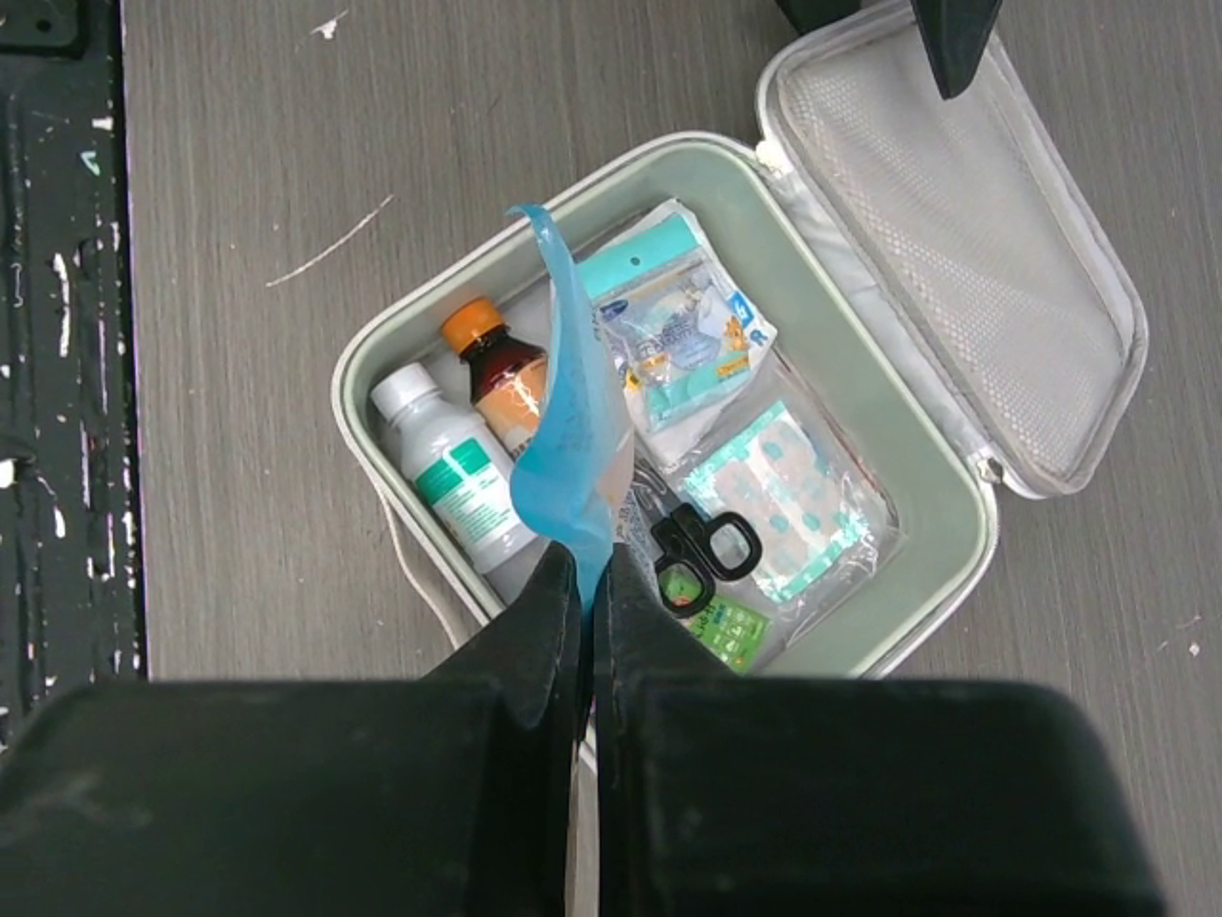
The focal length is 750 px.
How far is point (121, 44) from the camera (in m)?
0.373
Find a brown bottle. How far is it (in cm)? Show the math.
Location: (506, 363)
Edge pixels: (472, 394), (537, 346)
Size in the image = sqrt((537 - 472)**2 + (394 - 346)**2) = 81 px
Physical size ~ 3.8 cm
Depth = focal length * physical size / size in the image = 750 * 3.8 / 81 = 35.2 cm
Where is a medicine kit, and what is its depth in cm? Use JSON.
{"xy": [867, 319], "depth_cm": 35.2}
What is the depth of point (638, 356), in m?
0.368
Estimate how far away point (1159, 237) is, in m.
0.491
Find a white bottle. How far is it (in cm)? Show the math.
Location: (455, 463)
Edge pixels: (391, 374), (517, 551)
Size in the image = sqrt((517 - 391)**2 + (551 - 374)**2) = 217 px
Physical size ~ 10.0 cm
Depth = focal length * physical size / size in the image = 750 * 10.0 / 217 = 34.6 cm
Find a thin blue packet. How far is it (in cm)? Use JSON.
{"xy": [569, 478], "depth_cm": 12.2}
